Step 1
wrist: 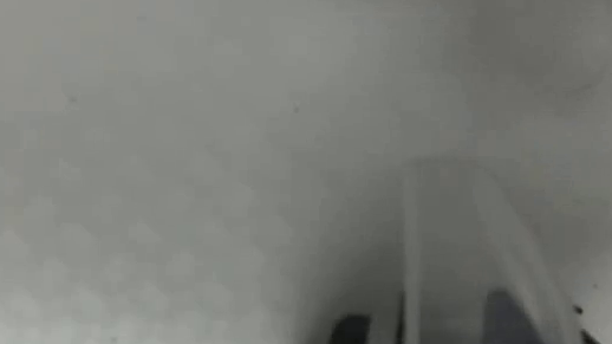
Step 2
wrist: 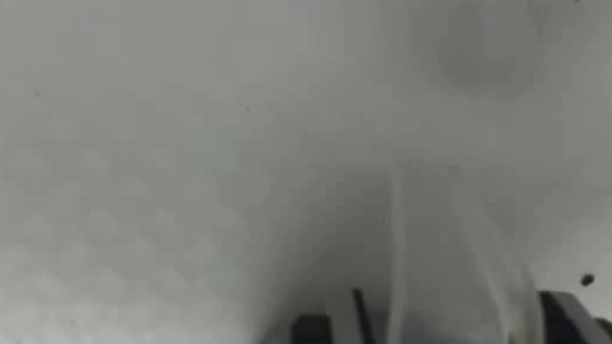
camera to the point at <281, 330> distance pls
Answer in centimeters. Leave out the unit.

23.6

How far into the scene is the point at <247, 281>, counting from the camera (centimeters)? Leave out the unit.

23.5

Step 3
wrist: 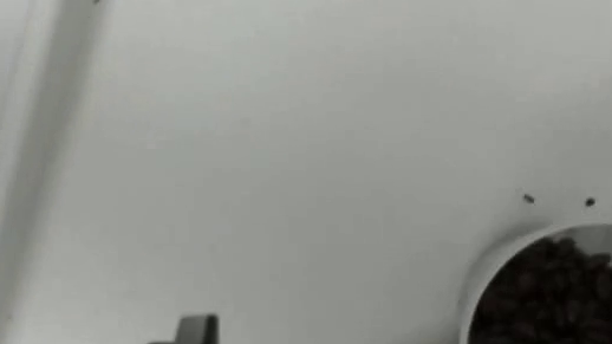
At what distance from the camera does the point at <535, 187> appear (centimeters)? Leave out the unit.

34.8

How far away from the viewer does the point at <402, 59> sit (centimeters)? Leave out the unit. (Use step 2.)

22.0

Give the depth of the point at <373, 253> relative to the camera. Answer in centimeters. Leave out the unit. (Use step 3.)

35.1

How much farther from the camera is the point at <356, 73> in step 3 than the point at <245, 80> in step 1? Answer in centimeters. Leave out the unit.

14.9

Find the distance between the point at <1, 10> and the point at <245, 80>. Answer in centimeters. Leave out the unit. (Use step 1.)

5.7

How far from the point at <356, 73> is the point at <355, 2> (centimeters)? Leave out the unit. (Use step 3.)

2.8

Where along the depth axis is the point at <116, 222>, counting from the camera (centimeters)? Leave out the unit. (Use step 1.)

21.5

